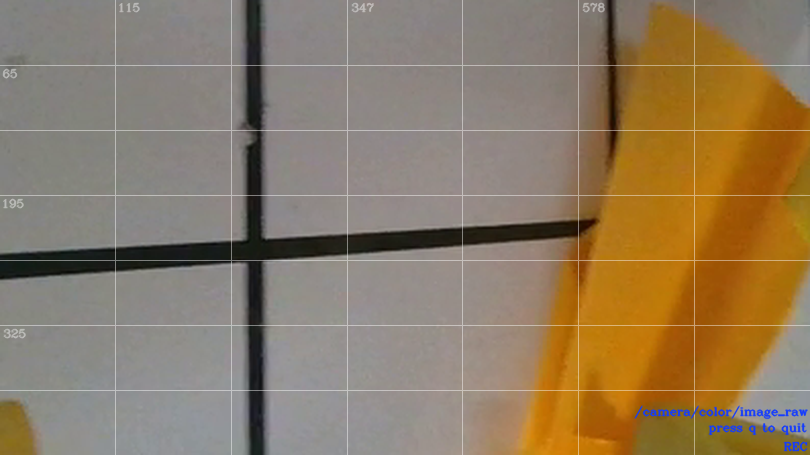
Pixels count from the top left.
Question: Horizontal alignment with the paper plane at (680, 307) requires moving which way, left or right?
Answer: right

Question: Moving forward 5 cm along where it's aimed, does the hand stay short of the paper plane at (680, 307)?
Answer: yes

